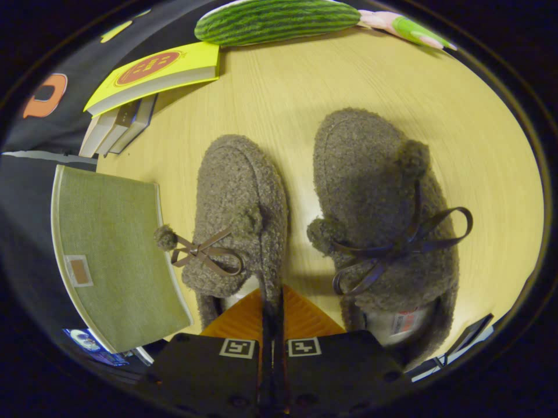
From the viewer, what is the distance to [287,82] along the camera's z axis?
0.193 meters

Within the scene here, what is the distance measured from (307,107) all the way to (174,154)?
20.9 cm

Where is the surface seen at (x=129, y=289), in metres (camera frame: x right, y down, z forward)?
(-0.185, 0.113, 0.161)

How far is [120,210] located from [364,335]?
0.282 m

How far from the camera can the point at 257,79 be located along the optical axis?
210 millimetres

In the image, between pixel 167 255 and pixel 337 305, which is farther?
pixel 167 255

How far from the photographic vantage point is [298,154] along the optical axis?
184mm

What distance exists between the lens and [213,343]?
0.192 feet

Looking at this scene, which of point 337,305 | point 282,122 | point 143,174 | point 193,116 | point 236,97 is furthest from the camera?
point 143,174

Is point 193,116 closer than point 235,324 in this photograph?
No

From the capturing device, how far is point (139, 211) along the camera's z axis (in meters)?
0.216

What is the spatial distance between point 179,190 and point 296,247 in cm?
18.7

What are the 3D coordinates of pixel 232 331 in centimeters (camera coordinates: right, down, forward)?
(-2.4, 7.4, 7.8)

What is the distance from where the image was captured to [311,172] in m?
0.179

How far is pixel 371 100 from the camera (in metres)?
0.156

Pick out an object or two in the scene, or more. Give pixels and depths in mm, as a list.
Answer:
- box (114,255): 159 mm

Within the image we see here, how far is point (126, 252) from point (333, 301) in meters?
0.253

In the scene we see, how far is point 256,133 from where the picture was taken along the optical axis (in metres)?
0.204
